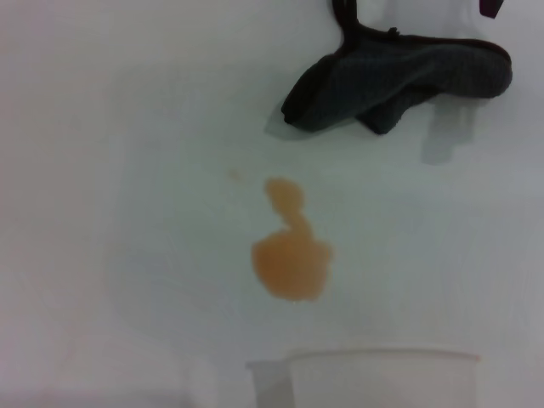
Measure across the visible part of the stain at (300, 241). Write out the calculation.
Actual size ≈ 3.2 cm
Edge pixels: (269, 235), (331, 248)
Apparent size = sqrt((331 - 269)^2 + (248 - 235)^2) = 63 px
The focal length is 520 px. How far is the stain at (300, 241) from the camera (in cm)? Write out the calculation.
Depth = focal length * actual size / apparent size = 520 * 3.2 / 63 = 26.4 cm
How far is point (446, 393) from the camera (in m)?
0.237
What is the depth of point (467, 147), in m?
0.310
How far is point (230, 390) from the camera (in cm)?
22.2
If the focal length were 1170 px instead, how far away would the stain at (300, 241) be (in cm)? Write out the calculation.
Depth = focal length * actual size / apparent size = 1170 * 3.2 / 63 = 59.4 cm
